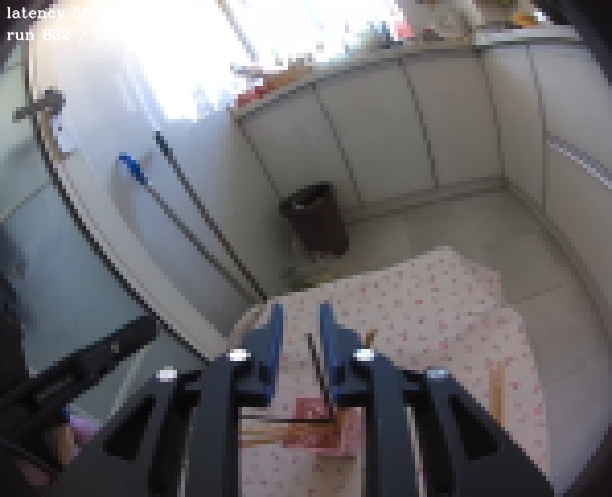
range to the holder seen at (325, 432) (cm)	25
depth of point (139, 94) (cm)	49
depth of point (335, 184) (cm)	112
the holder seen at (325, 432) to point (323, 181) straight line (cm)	106
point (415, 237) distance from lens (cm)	94
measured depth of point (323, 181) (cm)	112
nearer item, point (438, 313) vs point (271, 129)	point (438, 313)
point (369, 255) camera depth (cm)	99
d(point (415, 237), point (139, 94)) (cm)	120
